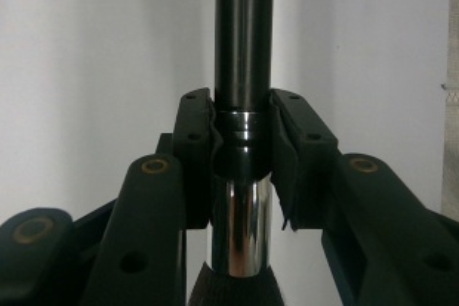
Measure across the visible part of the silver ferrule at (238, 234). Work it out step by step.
Real span ≈ 2.7 cm
Endpoints: (237, 277), (241, 182)
Span in the image = √((241 − 237)² + (277 − 182)²) = 95 px
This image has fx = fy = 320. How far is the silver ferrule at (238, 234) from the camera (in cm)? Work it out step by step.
Distance = focal length × real span / span in the image = 320 × 2.7 / 95 = 9.1 cm
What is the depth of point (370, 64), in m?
0.174
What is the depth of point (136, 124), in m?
0.184
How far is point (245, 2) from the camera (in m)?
0.079
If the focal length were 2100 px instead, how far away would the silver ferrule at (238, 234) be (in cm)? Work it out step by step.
Distance = focal length × real span / span in the image = 2100 × 2.7 / 95 = 59.7 cm
